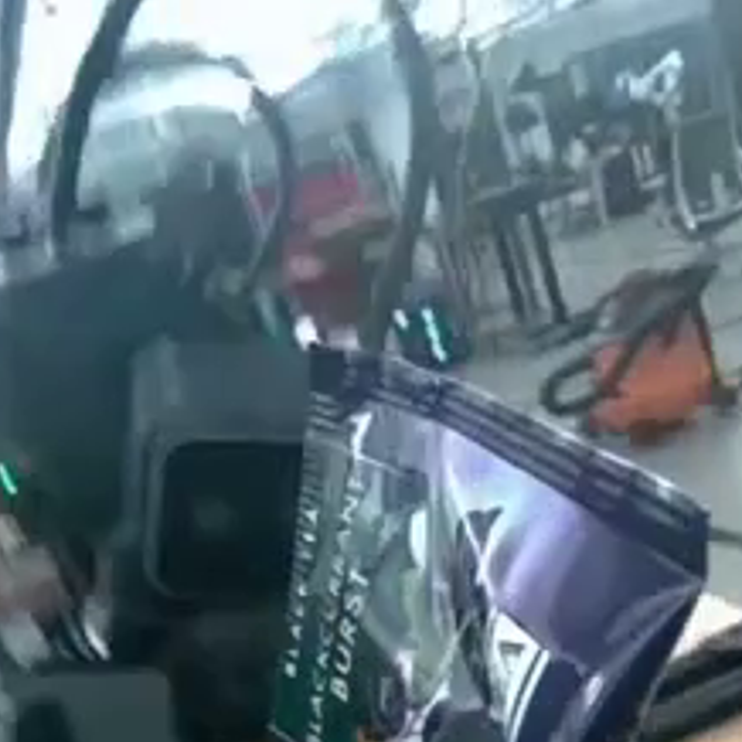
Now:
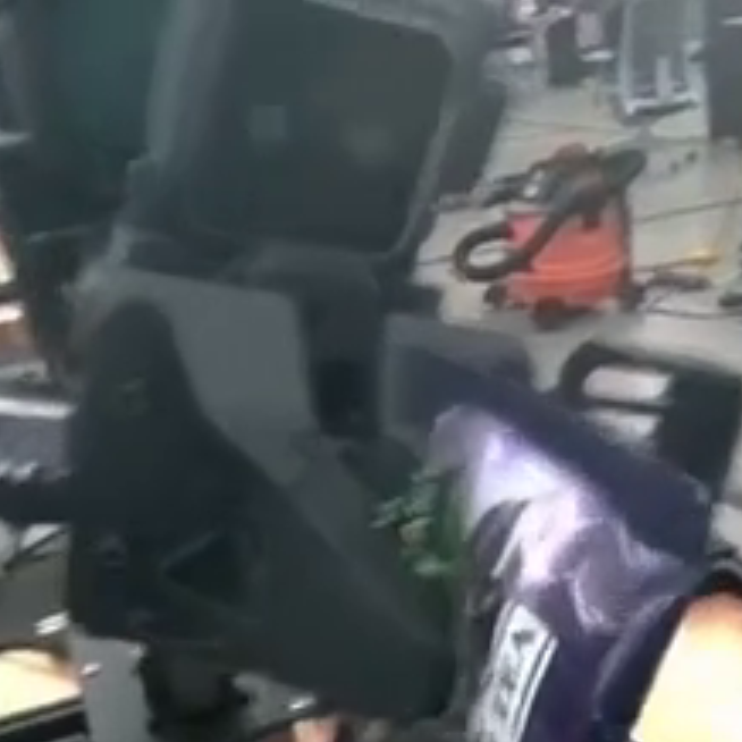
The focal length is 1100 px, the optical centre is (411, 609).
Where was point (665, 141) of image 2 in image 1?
[732, 247]
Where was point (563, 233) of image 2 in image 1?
[644, 353]
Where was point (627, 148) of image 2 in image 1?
[694, 262]
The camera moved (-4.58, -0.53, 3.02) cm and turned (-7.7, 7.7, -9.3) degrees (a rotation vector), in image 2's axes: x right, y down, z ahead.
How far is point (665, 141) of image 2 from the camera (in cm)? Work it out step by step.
Match in image 1: (732, 247)
Lens distortion: small
With the camera's turn undone = (732, 247) rotated by (7.7, -7.7, 9.3) degrees = (656, 138)
Shift in x = 656 - 665 = -9 px, too small to triangulate
Estimated depth: about 512.2 cm
